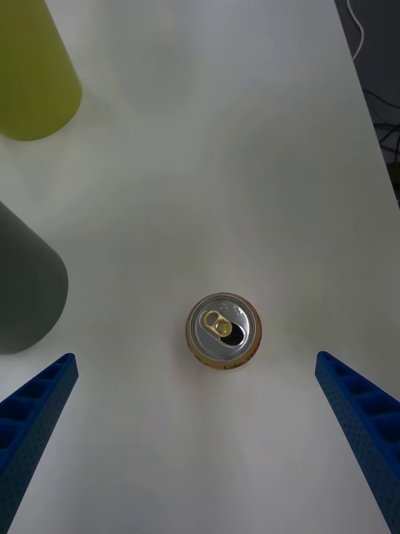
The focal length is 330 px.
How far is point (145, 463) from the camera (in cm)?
35.6
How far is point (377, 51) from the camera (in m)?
1.547
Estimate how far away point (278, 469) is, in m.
0.339
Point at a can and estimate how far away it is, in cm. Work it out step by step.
Pixel: (217, 330)
Opposite edges: (223, 293), (223, 369)
Apparent size = 369 − 293 = 76 px
True size ≈ 6.3 cm
Distance from the camera = focal length × true size ÷ apparent size = 330 × 6.3 ÷ 76 = 27.4 cm
